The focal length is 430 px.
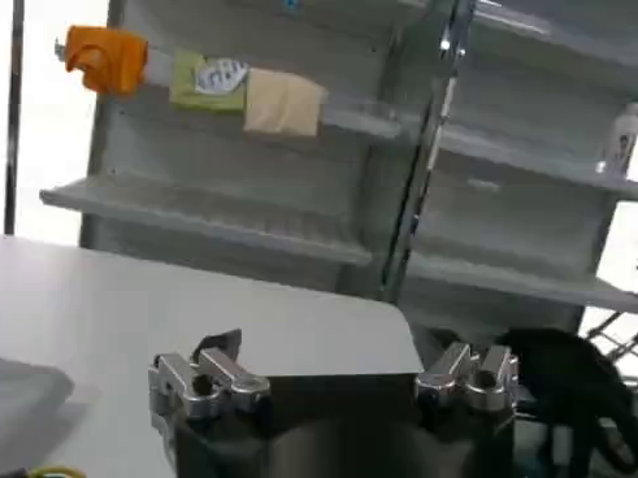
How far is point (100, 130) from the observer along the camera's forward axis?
1.444 meters

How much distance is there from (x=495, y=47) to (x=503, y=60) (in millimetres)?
132

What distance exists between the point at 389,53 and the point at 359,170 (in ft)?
1.312

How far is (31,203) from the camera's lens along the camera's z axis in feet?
5.520

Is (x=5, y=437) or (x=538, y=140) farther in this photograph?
(x=538, y=140)

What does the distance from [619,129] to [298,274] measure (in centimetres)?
110.1

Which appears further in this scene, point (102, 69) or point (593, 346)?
point (593, 346)

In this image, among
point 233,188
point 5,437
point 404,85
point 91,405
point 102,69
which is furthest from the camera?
point 233,188

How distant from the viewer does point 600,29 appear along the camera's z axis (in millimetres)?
1532

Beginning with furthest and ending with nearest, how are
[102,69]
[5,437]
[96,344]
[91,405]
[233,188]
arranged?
[233,188] > [102,69] > [96,344] > [91,405] > [5,437]

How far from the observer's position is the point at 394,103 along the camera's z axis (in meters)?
1.381

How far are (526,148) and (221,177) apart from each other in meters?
1.107

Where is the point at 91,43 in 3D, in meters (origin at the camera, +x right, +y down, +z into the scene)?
(-0.548, -0.470, 1.036)

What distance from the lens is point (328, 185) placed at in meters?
1.539

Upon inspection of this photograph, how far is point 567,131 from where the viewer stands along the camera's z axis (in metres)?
1.568

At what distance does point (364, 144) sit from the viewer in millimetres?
1510

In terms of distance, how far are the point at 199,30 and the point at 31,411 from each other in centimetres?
139.4

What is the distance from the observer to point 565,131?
156.7cm

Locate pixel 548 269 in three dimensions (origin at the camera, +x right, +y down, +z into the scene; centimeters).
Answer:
(84.8, 11.3, 157.6)

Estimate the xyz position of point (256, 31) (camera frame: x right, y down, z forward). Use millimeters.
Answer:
(-207, -684, 1431)

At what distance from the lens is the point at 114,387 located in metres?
0.344

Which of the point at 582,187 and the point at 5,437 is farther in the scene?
the point at 582,187

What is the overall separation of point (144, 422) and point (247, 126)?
2.931ft
